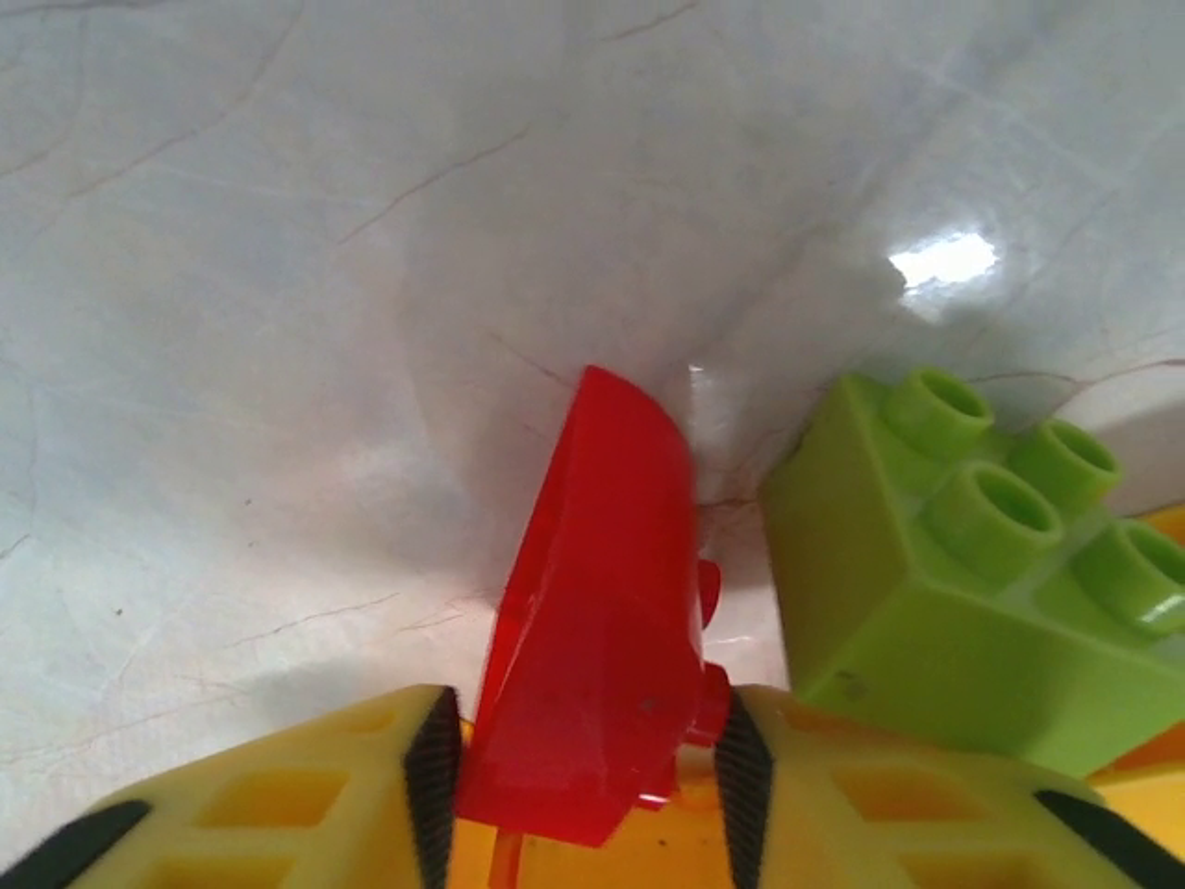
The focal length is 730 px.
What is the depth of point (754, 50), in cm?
6.2
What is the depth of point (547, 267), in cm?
7.6
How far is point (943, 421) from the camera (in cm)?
6.9
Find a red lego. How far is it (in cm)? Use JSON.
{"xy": [593, 630], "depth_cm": 6.9}
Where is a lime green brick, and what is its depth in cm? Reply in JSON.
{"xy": [947, 575], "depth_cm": 5.8}
